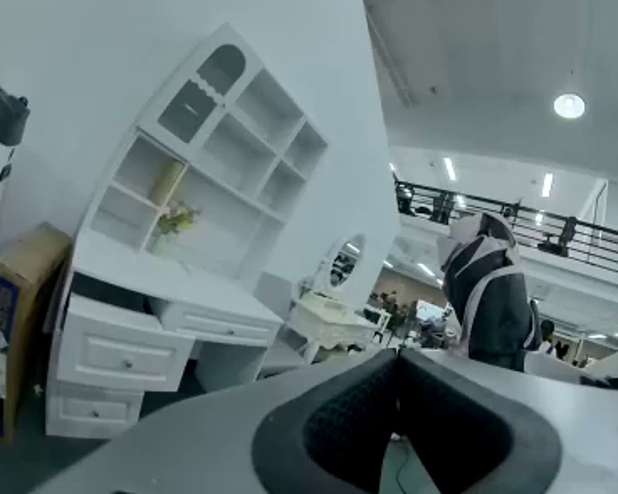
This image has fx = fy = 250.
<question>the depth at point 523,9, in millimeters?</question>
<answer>~2312 millimeters</answer>
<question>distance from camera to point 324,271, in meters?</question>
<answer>~2.716 meters</answer>
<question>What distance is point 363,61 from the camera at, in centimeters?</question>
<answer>~223.2 centimeters</answer>
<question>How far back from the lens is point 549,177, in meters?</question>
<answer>~4.146 meters</answer>
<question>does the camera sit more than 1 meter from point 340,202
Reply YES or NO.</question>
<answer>YES</answer>
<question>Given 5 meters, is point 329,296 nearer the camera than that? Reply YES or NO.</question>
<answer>YES</answer>
